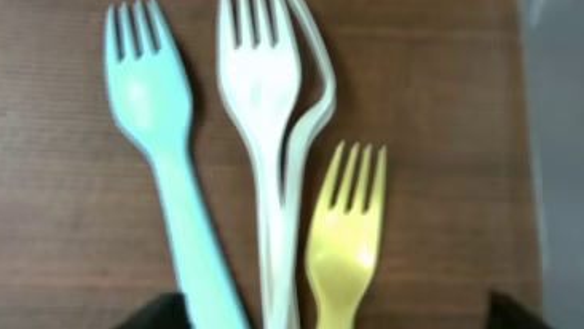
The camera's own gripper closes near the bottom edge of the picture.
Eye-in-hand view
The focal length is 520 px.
Prompt: How far forward, along the gripper's axis, is the yellow fork at 343,243 from the tips of the jaws?
Response: approx. 8 cm

Prompt: How far forward, along the gripper's axis, is the pale blue fork at 144,71 from the tips of the jaws?
Response: approx. 10 cm

Prompt: How far forward, along the gripper's axis, is the white fork at 259,59 from the tips of the jaws?
Response: approx. 10 cm

Prompt: Compute the lateral displacement of the pale blue fork at 144,71 from the center of the fingertips.
Response: left by 7 cm

Prompt: Should the end effector go left or right so it's aligned with the white fork at 259,59?
Response: left

Prompt: In the wrist cam, what up/down offset separates the end effector's pointing axis from the white fork at 259,59?
Response: up by 2 cm

Prompt: tell me up or down in the wrist image to point at the pale blue fork at 144,71
Response: up

